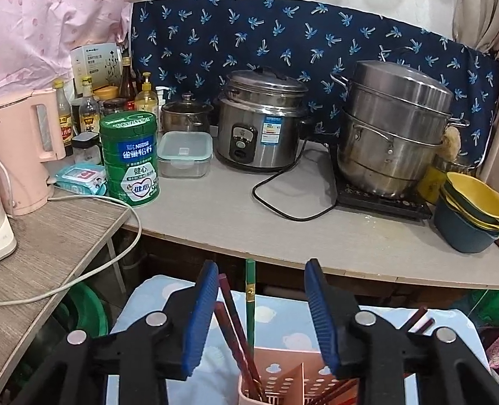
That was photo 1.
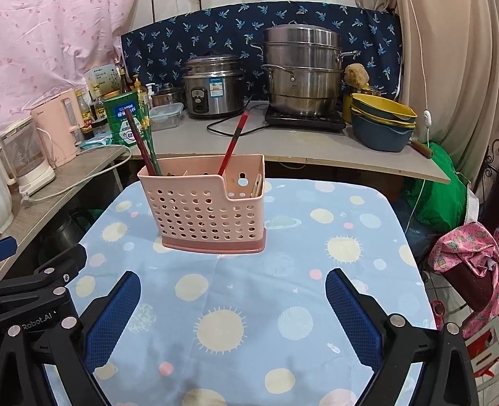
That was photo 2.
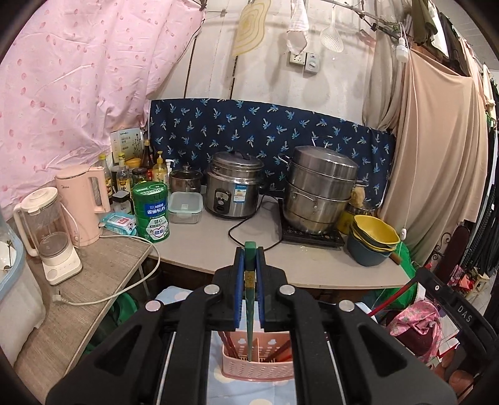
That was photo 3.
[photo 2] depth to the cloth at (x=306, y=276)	32.9cm.
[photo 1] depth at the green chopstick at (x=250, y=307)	22.7cm.
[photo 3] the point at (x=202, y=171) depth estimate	108.7cm.
